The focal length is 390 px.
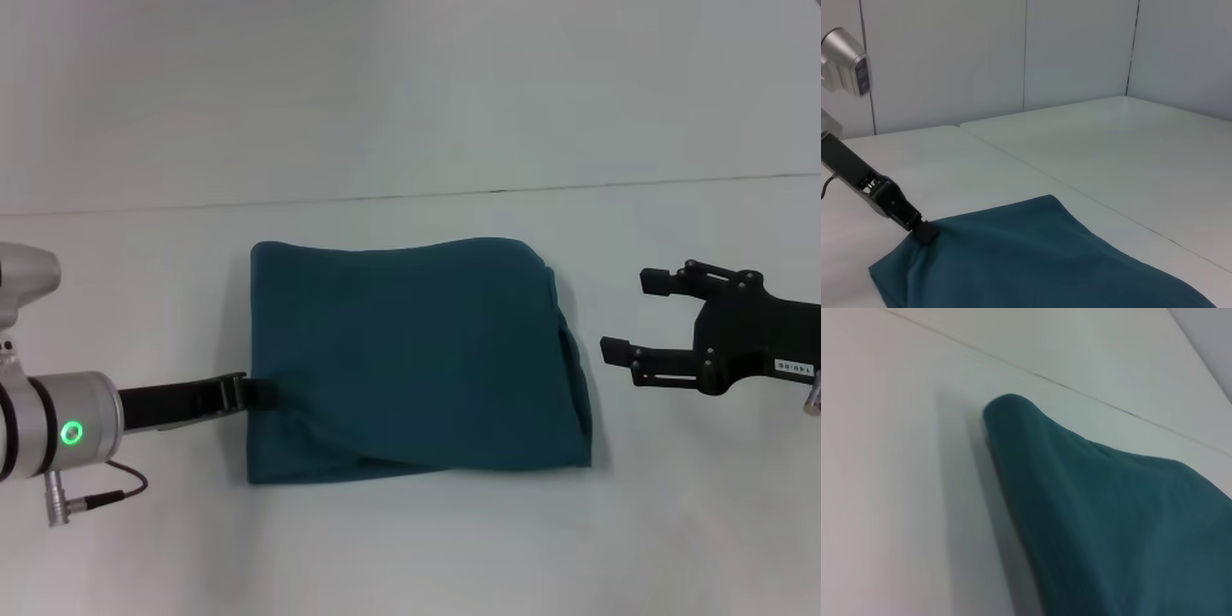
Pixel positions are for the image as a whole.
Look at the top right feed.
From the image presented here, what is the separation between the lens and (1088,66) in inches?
45.24

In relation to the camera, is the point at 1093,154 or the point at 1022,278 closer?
the point at 1022,278

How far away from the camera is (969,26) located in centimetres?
90.8

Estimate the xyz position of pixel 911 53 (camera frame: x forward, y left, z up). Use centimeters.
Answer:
(85.5, 24.8, 21.6)

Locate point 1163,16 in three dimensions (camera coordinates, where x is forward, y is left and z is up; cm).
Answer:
(109.9, -37.9, 38.1)

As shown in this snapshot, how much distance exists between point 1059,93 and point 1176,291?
2.588 feet

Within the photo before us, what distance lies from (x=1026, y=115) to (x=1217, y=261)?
0.648m

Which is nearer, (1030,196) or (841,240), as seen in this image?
(841,240)

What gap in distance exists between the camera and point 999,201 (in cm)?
58.9

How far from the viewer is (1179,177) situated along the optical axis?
0.687m

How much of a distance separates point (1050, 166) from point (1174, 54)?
0.605 m

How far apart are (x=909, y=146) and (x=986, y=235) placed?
36.5 centimetres

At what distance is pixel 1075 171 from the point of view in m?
0.702

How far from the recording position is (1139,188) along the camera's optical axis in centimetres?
64.1

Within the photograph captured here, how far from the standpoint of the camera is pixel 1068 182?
65.4 cm

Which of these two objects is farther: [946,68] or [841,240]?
[946,68]

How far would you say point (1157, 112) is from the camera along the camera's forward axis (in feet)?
3.596
